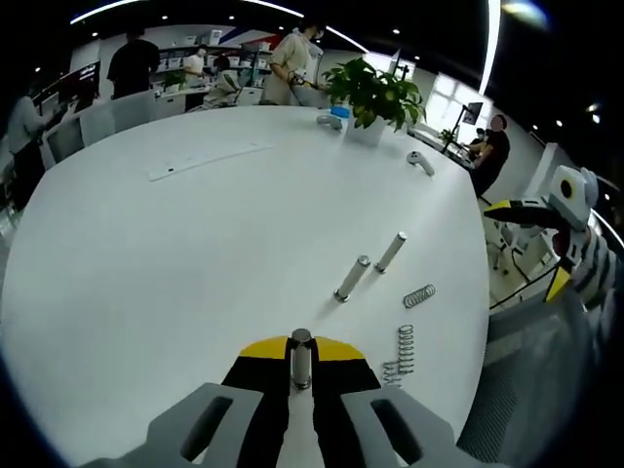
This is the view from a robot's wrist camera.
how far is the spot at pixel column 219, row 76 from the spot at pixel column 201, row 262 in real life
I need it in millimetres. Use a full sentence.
The estimated distance from the spot at pixel column 219, row 76 to the spot at pixel column 201, row 262 is 2504 millimetres.
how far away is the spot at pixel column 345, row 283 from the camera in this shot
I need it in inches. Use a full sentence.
Looking through the camera, the spot at pixel column 345, row 283 is about 7.4 inches away.
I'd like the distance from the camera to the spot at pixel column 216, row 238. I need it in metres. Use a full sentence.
Measured from the camera, the spot at pixel column 216, row 238 is 0.227 metres away.
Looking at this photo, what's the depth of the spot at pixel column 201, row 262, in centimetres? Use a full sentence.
Looking through the camera, the spot at pixel column 201, row 262 is about 19.8 centimetres away.
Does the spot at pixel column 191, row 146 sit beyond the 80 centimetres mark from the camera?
no
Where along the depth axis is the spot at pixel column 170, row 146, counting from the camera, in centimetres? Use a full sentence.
Relative to the camera, the spot at pixel column 170, row 146 sits at a depth of 39.8 centimetres.
